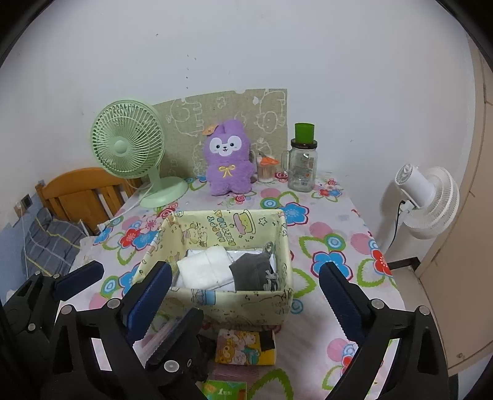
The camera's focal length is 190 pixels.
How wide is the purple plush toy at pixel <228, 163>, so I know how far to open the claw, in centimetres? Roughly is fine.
12 centimetres wide.
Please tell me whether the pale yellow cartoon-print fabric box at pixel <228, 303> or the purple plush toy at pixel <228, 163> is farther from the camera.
The more distant is the purple plush toy.
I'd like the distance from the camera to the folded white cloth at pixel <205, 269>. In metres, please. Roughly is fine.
Estimated at 0.29 metres.
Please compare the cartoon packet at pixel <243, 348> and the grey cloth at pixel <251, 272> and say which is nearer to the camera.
Going with the cartoon packet.
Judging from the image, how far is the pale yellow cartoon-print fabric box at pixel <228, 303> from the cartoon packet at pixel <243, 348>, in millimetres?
I'd say 74 millimetres.
